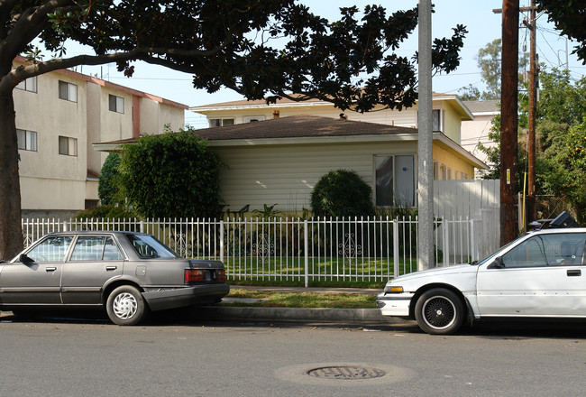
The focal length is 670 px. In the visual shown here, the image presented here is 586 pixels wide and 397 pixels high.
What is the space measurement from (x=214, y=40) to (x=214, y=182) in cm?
601

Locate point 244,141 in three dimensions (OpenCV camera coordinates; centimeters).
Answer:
(-146, -174, 2031)

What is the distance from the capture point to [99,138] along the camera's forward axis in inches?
1540

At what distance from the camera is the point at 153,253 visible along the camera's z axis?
1112cm

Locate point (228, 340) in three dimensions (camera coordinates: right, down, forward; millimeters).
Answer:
(-880, 1938, 9133)

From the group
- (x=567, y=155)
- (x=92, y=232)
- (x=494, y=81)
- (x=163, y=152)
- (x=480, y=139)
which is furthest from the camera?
(x=494, y=81)

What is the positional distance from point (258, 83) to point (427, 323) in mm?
6250

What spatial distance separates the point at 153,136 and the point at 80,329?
990cm

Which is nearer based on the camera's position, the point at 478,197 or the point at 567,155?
the point at 478,197

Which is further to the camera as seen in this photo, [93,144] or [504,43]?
[93,144]

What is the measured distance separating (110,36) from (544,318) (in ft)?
36.5

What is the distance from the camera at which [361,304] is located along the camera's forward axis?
11.9 metres

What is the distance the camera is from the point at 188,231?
19.0 meters

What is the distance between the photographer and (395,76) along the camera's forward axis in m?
15.5

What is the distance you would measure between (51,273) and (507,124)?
8321mm

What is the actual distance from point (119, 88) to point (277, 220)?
2386cm

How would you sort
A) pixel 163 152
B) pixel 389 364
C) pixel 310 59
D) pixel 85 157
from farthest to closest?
1. pixel 85 157
2. pixel 163 152
3. pixel 310 59
4. pixel 389 364

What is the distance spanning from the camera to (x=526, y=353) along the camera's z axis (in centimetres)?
802

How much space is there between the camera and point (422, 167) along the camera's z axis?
11523 millimetres

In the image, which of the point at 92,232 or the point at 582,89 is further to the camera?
the point at 582,89

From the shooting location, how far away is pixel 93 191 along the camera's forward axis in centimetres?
3834

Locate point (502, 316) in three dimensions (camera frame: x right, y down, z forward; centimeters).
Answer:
(289, 162, 921)

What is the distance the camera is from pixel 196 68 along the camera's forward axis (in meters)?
15.1
